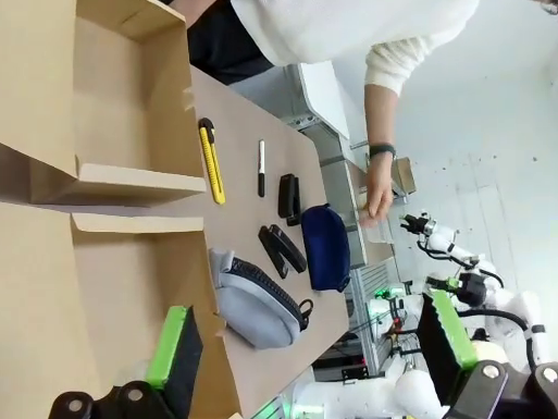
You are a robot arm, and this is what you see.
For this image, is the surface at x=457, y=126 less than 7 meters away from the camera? Yes
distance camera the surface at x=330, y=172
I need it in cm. 251.6 centimeters
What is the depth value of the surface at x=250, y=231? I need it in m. 0.728 meters
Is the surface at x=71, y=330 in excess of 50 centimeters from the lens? No
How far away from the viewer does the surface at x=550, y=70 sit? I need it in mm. 2857 millimeters
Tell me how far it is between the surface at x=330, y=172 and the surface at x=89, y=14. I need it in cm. 218.3 centimeters
